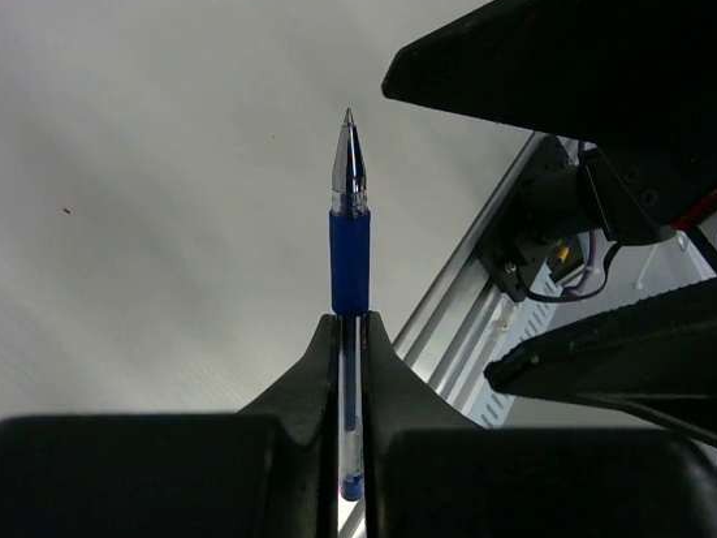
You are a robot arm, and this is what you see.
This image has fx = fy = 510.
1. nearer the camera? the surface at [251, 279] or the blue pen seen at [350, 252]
The blue pen seen at [350, 252]
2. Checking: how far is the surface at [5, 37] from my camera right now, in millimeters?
256 mm
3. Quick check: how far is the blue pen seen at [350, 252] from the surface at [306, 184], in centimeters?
23.6 cm
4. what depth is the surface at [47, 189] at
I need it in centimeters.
25.7 cm
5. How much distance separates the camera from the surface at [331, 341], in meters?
0.118 m
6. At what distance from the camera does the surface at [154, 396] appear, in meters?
0.273 m
